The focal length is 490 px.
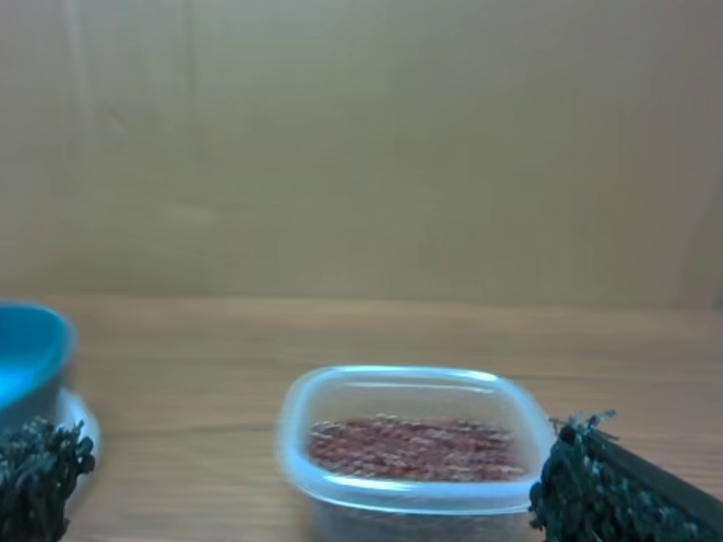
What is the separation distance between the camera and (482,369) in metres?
0.494

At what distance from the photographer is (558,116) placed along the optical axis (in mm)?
565

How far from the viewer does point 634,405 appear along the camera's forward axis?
44.7 centimetres

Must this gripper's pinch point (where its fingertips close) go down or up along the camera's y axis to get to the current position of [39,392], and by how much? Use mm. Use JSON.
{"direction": "down", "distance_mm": 40}

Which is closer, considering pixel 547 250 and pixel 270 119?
pixel 270 119

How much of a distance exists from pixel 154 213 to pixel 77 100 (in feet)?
0.518

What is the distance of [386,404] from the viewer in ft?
1.170

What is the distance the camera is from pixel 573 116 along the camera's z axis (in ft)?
1.853

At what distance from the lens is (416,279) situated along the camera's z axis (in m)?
0.634

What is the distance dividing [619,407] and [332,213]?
14.10 inches

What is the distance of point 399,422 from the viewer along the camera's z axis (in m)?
0.348

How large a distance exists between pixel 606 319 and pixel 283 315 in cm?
38.3

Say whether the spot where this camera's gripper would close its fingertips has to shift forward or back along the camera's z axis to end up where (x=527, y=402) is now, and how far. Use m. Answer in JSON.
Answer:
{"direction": "forward", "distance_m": 0.229}

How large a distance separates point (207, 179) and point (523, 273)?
0.409 metres

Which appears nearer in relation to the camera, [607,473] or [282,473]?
[607,473]

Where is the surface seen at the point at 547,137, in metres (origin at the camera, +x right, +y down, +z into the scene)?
(0.208, -0.151, 0.573)

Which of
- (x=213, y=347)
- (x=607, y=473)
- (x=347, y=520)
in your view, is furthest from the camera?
(x=213, y=347)

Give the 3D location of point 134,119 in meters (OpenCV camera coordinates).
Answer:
(-0.271, -0.181, 0.558)

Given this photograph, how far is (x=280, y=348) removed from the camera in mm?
516

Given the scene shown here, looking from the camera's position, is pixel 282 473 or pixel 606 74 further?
pixel 606 74

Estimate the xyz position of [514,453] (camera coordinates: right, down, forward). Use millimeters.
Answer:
(96, 116, 319)

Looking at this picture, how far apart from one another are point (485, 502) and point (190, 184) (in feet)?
1.594

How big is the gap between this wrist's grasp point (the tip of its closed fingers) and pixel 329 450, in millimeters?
233

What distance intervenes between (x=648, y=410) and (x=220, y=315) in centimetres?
44.5

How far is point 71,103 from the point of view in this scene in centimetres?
54.9

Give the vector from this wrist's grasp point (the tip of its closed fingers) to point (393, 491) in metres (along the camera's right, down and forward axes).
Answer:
(0.025, 0.079, 0.159)

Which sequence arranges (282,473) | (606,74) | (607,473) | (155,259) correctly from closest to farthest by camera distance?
(607,473) < (282,473) < (606,74) < (155,259)
